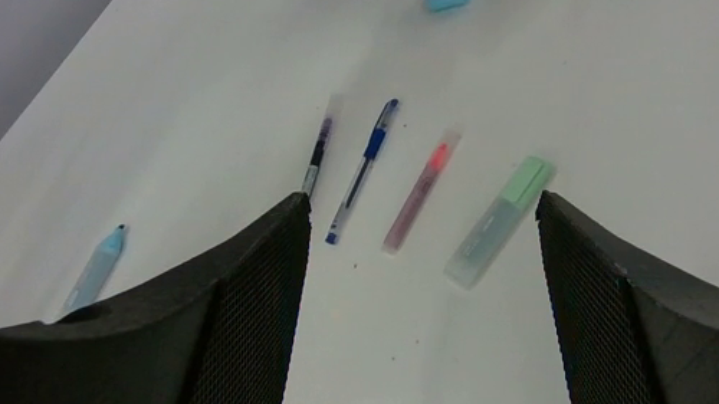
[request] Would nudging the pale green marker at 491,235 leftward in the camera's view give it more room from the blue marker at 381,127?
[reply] no
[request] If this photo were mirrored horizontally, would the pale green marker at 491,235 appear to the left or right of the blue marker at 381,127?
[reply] left
